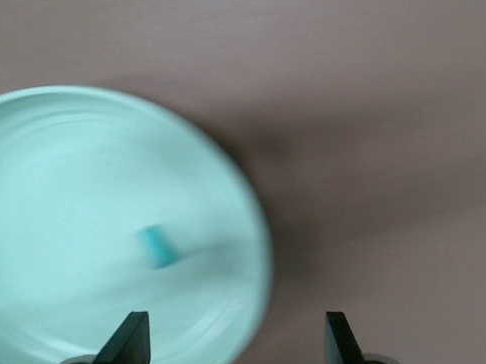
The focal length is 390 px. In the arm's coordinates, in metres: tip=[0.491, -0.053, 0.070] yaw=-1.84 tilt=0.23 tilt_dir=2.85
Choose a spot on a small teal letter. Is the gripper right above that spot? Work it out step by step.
Small teal letter: pixel (158, 247)
Spot straight below the gripper: (243, 251)
Error right in the picture ~ -0.051 m
Error up in the picture ~ 0.003 m
Picture right, in the arm's axes = (cos(yaw), sin(yaw)) = (cos(-1.84), sin(-1.84)) = (-0.266, -0.964)
Picture up, in the arm's axes = (-sin(yaw), cos(yaw)) = (0.964, -0.266)
Move = error right * picture right + error up * picture up = -0.051 * (-0.266, -0.964) + 0.003 * (0.964, -0.266) = (0.016, 0.048) m
New position = tip + move = (0.491, -0.053) + (0.016, 0.048) = (0.507, -0.005) m
Length of the move = sqrt(0.016**2 + 0.048**2) = 0.051 m
Lined up (within 0.02 m)? 0.051 >= 0.02, so no
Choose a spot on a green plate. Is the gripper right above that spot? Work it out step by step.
Green plate: pixel (26, 155)
Spot straight below the gripper: (243, 251)
Error right in the picture ~ -0.119 m
Error up in the picture ~ 0.059 m
Picture right, in the arm's axes = (cos(yaw), sin(yaw)) = (cos(-1.84), sin(-1.84)) = (-0.266, -0.964)
Picture up, in the arm's axes = (-sin(yaw), cos(yaw)) = (0.964, -0.266)
Move = error right * picture right + error up * picture up = -0.119 * (-0.266, -0.964) + 0.059 * (0.964, -0.266) = (0.089, 0.099) m
New position = tip + move = (0.491, -0.053) + (0.089, 0.099) = (0.580, 0.046) m
Length of the move = sqrt(0.089**2 + 0.099**2) = 0.133 m
Lined up (within 0.02 m)? 0.133 >= 0.02, so no
